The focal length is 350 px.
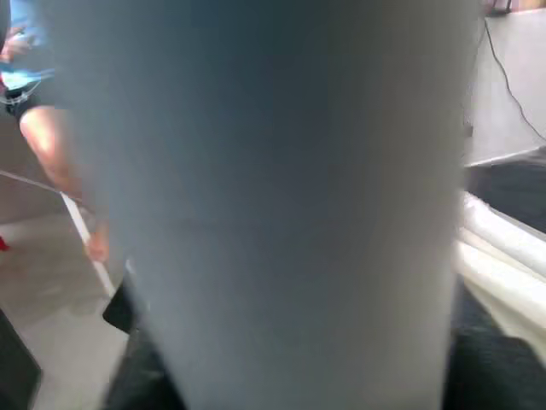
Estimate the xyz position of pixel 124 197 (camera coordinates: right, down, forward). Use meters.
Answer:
(-0.025, -0.001, 0.057)

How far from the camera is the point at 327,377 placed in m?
0.064

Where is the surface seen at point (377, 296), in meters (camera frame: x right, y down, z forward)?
(0.017, 0.016, 0.057)

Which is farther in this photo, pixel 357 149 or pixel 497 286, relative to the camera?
pixel 497 286

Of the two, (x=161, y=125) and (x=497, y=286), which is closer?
(x=161, y=125)

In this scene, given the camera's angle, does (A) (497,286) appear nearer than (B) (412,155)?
No

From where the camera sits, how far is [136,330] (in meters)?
0.072

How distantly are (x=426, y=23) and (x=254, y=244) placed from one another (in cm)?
3.9

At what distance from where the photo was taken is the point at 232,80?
4.6cm

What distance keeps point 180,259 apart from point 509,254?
12.09 inches

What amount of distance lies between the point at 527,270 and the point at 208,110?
304mm

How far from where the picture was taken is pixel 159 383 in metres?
0.065

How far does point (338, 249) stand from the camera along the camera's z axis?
5.3cm

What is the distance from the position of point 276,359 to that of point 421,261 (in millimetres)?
31

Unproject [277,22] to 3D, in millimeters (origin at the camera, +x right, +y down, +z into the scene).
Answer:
(1, -22, 43)

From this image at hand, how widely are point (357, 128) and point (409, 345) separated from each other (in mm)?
41

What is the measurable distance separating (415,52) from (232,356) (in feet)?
0.194

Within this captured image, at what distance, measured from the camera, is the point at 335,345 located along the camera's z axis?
0.061 meters

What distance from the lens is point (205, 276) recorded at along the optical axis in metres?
0.059

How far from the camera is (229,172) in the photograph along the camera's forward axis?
2.02 inches

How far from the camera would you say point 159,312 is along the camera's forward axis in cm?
6.6
